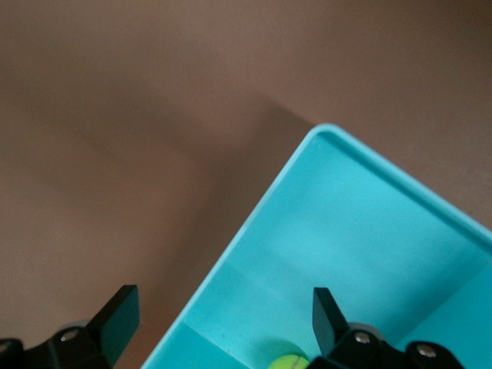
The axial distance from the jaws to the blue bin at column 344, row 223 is 14 centimeters.
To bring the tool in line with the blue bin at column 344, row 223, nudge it right.
